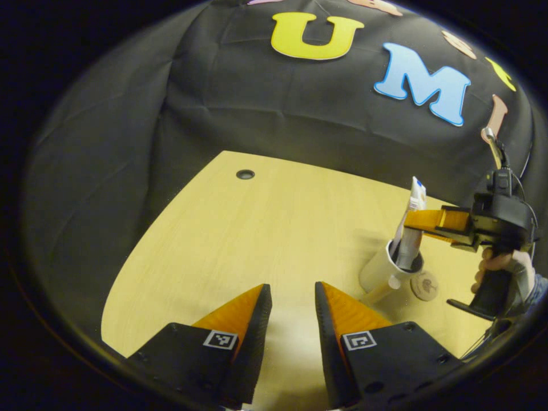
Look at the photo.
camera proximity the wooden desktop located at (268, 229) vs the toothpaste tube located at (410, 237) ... the toothpaste tube
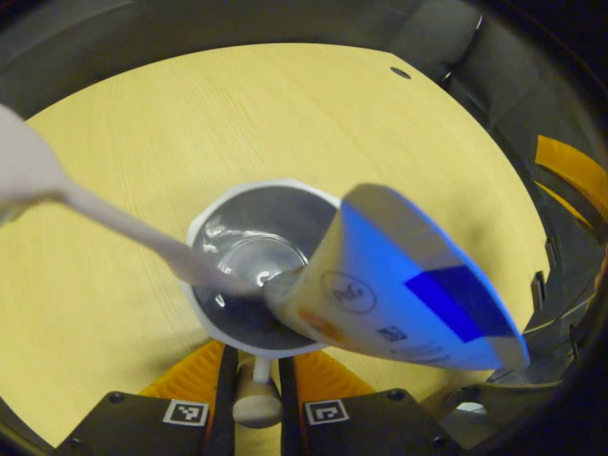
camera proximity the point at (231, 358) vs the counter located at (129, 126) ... the point at (231, 358)
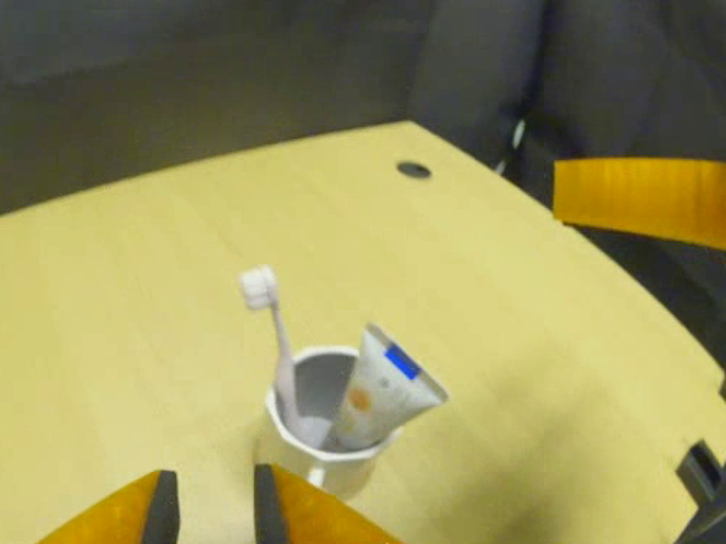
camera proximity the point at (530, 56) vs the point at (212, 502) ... the point at (212, 502)
